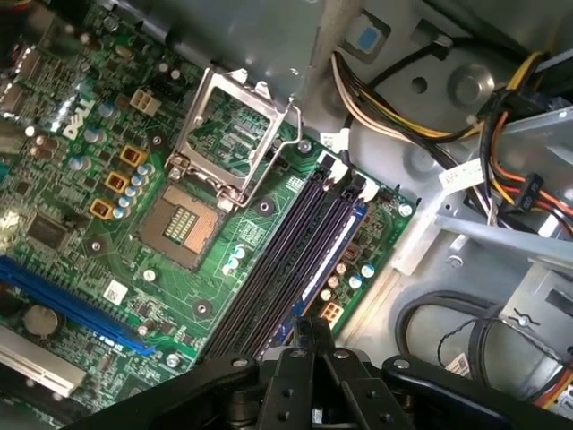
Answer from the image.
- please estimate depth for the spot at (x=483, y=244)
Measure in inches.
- 8.8in, roughly.
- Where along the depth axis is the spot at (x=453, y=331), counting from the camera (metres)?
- About 0.240m from the camera.
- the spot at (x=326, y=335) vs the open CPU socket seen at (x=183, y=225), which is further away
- It would be the open CPU socket seen at (x=183, y=225).
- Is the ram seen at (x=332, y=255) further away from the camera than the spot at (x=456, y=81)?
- no
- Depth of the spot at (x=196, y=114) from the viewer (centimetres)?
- 19.1cm.
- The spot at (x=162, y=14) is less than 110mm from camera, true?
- no
